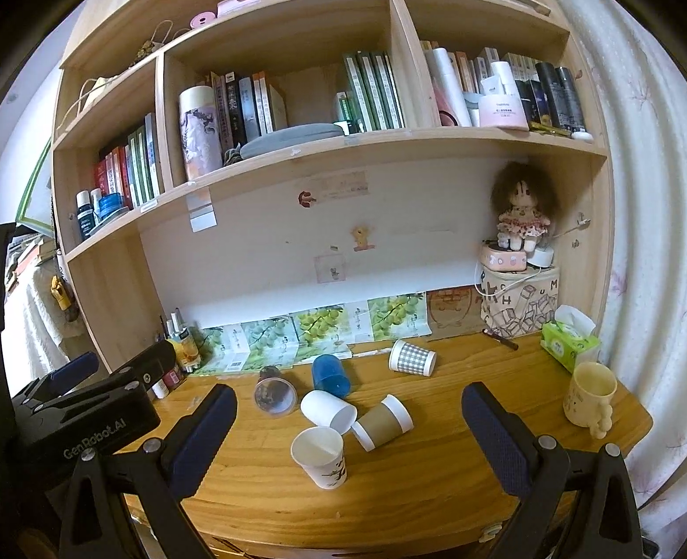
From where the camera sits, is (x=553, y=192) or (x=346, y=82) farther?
(x=553, y=192)

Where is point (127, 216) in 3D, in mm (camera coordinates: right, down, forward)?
(-369, -119, 348)

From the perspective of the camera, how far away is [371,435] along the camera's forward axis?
1.175 feet

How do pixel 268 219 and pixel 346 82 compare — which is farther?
pixel 268 219

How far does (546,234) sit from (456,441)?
514 millimetres

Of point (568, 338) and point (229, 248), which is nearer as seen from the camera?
point (568, 338)

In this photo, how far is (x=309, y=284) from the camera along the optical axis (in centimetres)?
70.3

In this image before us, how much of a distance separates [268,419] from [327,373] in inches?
6.27

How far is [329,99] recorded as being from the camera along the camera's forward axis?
55.1cm

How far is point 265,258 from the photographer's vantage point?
0.684 meters

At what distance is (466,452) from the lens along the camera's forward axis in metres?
0.325

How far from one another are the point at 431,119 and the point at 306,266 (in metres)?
0.471

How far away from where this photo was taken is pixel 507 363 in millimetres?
496

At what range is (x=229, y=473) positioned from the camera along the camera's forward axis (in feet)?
1.155

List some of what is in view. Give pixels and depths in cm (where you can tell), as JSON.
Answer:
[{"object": "yellow mug", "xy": [588, 394]}, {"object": "blue cup", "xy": [331, 376], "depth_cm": 49.9}, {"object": "brown-sleeved cup", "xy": [384, 421], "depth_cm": 36.9}, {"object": "plain white cup", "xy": [327, 412], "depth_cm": 41.5}, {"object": "checkered cup", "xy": [412, 358], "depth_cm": 51.9}, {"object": "clear printed cup", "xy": [274, 394]}]

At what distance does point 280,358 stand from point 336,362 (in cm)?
21.6

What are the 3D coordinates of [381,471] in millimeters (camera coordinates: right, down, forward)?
(56, 288, 332)

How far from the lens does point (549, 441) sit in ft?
0.188
